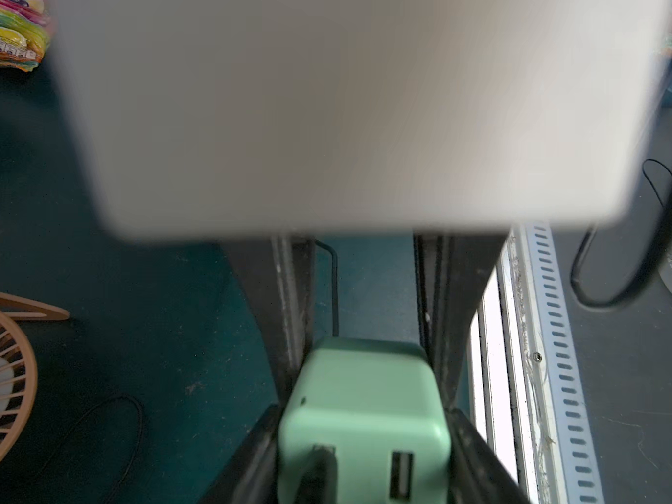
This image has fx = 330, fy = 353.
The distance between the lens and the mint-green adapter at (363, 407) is 8.0 cm.
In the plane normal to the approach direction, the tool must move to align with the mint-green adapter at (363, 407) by 0.1 cm to the left and 1.8 cm up.
